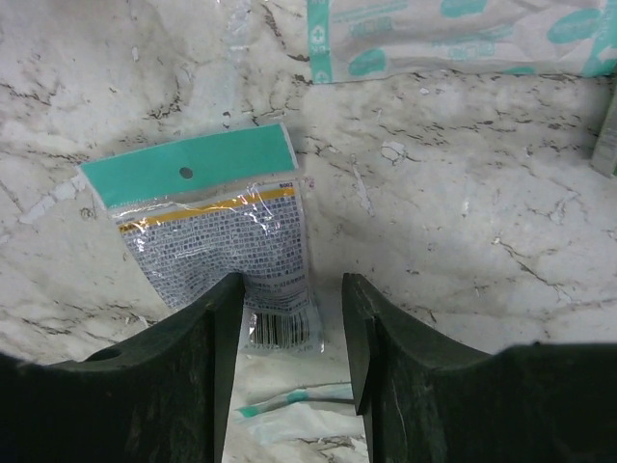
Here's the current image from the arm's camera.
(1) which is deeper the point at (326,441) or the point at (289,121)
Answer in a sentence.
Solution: The point at (326,441) is further away.
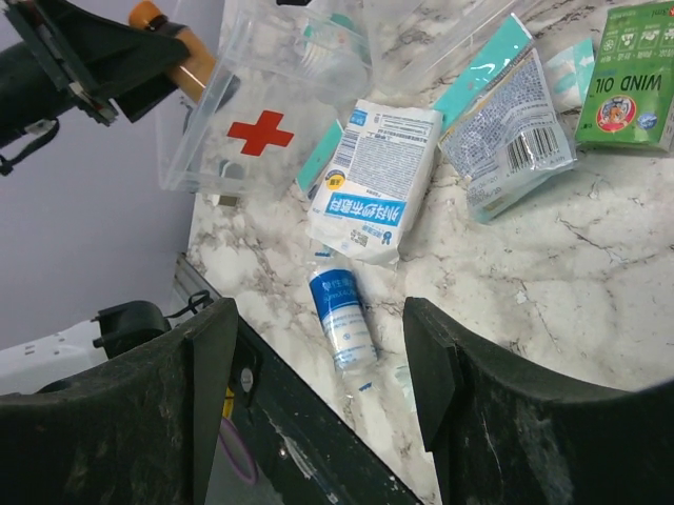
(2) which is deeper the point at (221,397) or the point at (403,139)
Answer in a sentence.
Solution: The point at (403,139) is further away.
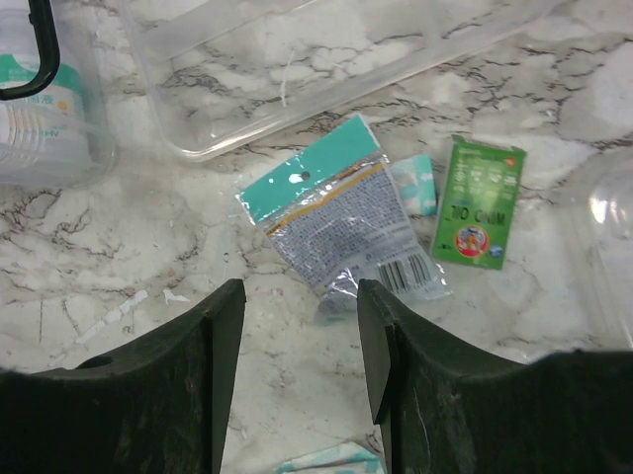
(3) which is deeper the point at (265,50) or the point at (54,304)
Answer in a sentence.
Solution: The point at (54,304) is further away.
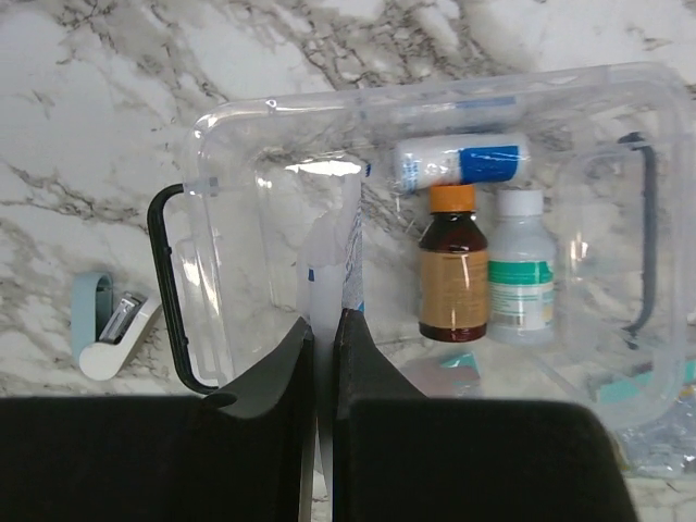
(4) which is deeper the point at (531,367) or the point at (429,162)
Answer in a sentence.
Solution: The point at (531,367) is further away.
